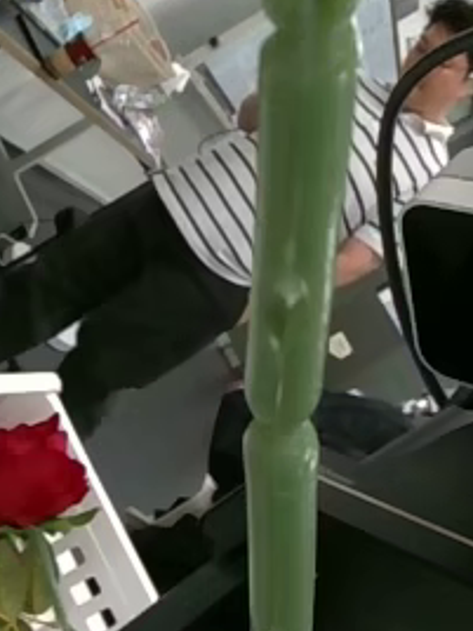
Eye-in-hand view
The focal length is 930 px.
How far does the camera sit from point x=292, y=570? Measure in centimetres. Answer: 9.1
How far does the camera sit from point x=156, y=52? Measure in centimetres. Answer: 280.6
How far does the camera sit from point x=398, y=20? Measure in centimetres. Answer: 474.8
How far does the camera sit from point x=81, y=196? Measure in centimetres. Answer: 459.3
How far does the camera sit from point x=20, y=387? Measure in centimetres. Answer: 65.8
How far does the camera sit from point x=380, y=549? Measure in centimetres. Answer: 17.9
